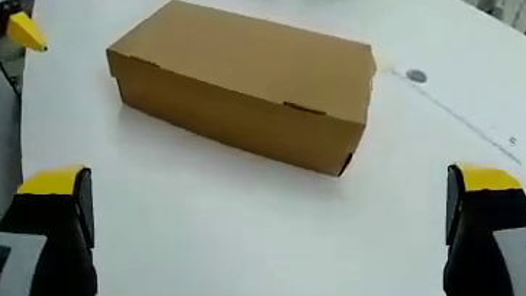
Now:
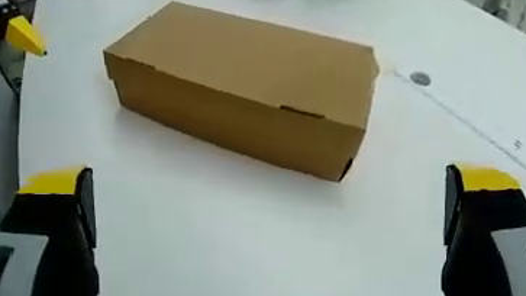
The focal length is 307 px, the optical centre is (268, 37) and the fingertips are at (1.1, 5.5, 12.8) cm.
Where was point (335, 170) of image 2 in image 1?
[335, 165]
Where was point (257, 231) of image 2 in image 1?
[260, 226]
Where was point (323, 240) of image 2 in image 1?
[325, 234]
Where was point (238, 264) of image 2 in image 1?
[242, 259]
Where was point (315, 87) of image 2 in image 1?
[315, 84]
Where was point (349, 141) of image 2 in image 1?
[350, 137]
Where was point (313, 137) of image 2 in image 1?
[315, 133]
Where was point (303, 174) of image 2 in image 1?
[304, 170]
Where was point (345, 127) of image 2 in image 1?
[346, 123]
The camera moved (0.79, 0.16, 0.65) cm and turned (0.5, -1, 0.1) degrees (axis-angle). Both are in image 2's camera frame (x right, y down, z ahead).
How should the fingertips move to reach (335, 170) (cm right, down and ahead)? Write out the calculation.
Match in image 1: (335, 165)
Lens distortion: too large to triangulate
Depth ≈ 29.0 cm
Right of the camera ≈ 6.9 cm
Down from the camera ≈ 13.8 cm
From the fingertips = (right, down, depth) − fingertips = (6.9, 13.8, 29.0) − (1.1, 5.5, 12.8) = (5.8, 8.3, 16.2) cm
Would closing now pinch that exact spot? no
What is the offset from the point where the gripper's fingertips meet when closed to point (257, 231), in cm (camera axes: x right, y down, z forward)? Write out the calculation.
Match in image 1: (260, 226)
Lens distortion: too large to triangulate
Depth ≈ 24.5 cm
Right of the camera ≈ -1.0 cm
Down from the camera ≈ 18.2 cm
From the fingertips = (right, down, depth) − fingertips = (-1.0, 18.2, 24.5) − (1.1, 5.5, 12.8) = (-2.1, 12.7, 11.7) cm
Would closing now pinch that exact spot? no
